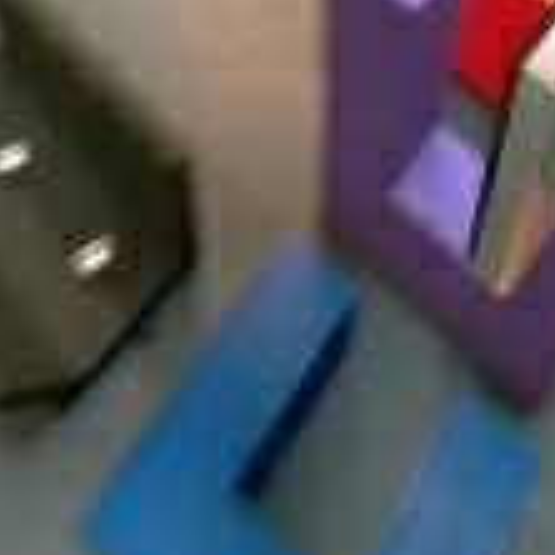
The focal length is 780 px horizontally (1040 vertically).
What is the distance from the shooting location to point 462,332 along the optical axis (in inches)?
11.08

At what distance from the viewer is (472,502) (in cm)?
23.1

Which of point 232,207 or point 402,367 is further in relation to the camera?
point 232,207

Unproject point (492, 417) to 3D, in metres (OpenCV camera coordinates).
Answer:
(0.066, 0.032, 0.240)

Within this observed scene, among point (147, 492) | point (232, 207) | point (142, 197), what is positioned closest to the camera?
point (147, 492)

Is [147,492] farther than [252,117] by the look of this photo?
No

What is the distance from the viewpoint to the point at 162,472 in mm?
235

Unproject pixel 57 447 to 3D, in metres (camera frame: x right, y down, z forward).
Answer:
(-0.075, 0.044, 0.270)

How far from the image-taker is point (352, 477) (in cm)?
26.5

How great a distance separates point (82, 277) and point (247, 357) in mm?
76

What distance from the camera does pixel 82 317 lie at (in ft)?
0.925

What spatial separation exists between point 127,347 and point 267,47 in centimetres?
12.1

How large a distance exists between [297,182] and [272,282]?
0.201 ft

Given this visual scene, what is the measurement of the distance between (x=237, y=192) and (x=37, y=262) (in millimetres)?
79

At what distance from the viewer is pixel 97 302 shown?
0.285 m

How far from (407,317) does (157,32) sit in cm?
14.8

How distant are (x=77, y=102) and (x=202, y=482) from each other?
0.122 metres

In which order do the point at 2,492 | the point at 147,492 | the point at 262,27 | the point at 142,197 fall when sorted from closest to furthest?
the point at 147,492
the point at 2,492
the point at 142,197
the point at 262,27

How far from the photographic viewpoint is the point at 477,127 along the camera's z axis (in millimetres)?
321

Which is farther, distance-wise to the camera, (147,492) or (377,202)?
(377,202)

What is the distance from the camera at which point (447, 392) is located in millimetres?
277

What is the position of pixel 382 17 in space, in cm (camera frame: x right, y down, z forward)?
(3.0, -5.6, 22.2)

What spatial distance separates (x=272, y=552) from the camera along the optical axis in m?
0.225
